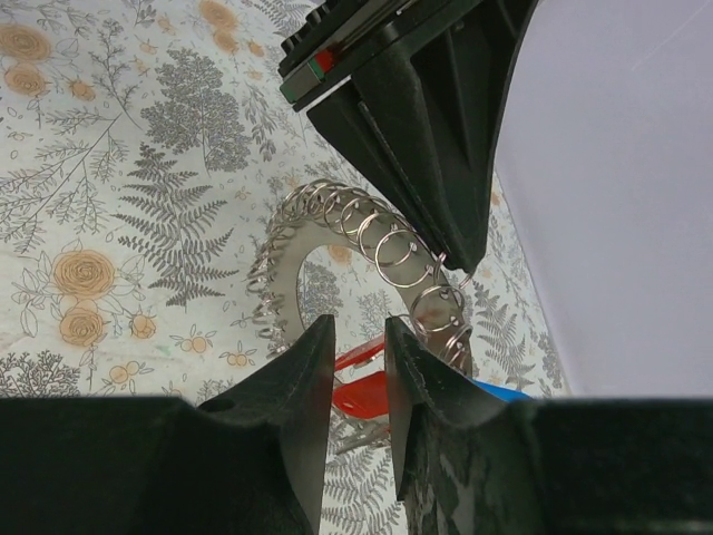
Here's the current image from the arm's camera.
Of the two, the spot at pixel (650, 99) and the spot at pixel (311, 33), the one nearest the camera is the spot at pixel (311, 33).
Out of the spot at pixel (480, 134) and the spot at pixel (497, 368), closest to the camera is the spot at pixel (480, 134).
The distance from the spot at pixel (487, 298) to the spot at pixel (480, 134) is 46.1cm.
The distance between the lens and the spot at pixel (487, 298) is 59.2cm.
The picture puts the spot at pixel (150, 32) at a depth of 44.8cm.
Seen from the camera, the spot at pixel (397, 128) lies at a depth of 13.3cm.
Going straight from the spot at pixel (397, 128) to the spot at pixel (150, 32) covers 44.0cm.
